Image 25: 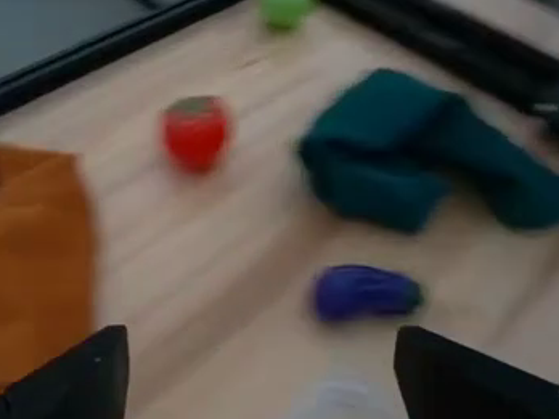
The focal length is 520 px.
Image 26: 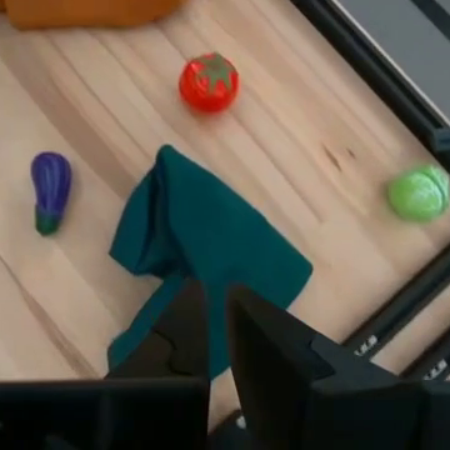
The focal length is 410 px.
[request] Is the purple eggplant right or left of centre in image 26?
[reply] left
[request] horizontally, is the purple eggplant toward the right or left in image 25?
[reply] right
